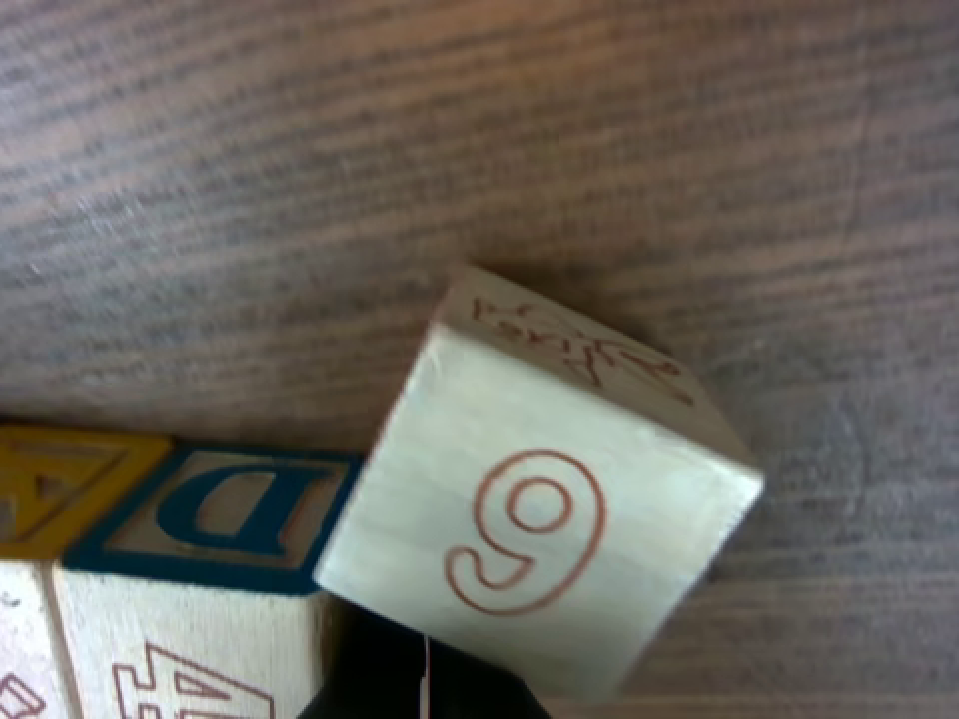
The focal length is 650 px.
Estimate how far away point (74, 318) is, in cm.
9.0
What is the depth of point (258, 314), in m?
0.086
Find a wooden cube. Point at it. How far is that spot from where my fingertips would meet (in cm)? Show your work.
Where the fingertips would meet: at (424, 595), depth ≈ 9.5 cm
Wooden cube: at (558, 488), depth ≈ 5.7 cm
Forward = object depth − fingertip depth = 5.7 − 9.5 = -3.8 cm
Right of the fingertips ≈ 1.2 cm
Down from the fingertips ≈ -2.3 cm
Straight-line distance = √(forward² + right² + down²) = √((-3.8)² + 1.2² + (-2.3)²) = 4.6 cm
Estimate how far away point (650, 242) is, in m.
0.076
